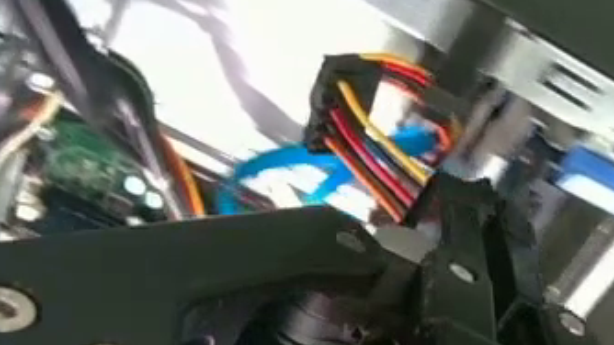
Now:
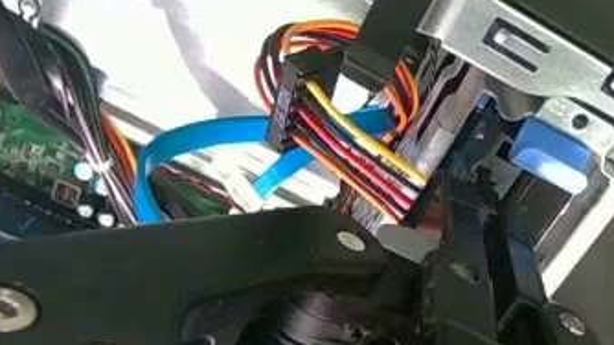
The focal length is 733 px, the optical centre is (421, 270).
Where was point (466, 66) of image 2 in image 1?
[513, 98]
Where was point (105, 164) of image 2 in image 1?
[165, 182]
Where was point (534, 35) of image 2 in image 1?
[586, 78]
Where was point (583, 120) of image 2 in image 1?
out of view
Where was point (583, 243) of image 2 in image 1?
out of view
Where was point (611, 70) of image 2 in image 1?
out of view
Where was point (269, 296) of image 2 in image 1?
on the gripper
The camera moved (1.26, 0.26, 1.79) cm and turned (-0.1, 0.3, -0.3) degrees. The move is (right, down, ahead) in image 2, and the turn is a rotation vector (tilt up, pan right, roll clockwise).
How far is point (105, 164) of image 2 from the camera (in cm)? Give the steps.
Match in image 1: (165, 182)
Lens distortion: small
Corrected for the turn = (165, 182) rotated by (0.1, -0.3, 0.3) degrees = (161, 179)
Parallax in x = 161 - 105 = 56 px
Pixels from centre = 161 - 421 = -260 px
Depth = (focal length · move right - pixels from centre · move ahead) / parallax = (733 · 1.26 - (-260) · 1.79) / 56 = (923.58 - (-465.4)) / 56 = 1388.98 / 56 = 24.8 cm
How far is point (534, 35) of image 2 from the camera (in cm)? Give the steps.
Match in image 1: (586, 78)
Lens distortion: small
Corrected for the turn = (586, 78) rotated by (0.1, -0.3, 0.3) degrees = (583, 78)
Parallax in x = 583 - 534 = 49 px
Pixels from centre = 583 - 421 = 162 px
Depth = (focal length · move right - pixels from centre · move ahead) / parallax = (733 · 1.26 - 162 · 1.79) / 49 = (923.58 - 289.98) / 49 = 633.6 / 49 = 12.9 cm
